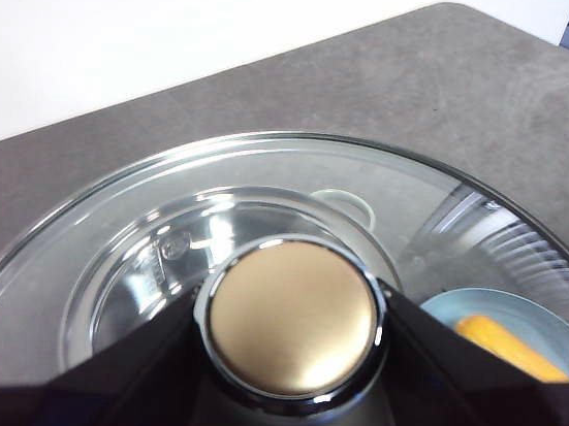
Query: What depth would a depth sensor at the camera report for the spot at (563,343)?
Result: The spot at (563,343) sits about 17.2 inches away.
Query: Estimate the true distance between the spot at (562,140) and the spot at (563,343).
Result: Just about 14.4 inches.
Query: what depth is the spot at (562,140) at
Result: 26.8 inches, roughly.
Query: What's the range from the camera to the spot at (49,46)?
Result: Roughly 25.3 inches from the viewpoint.
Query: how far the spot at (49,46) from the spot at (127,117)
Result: About 5.4 inches.
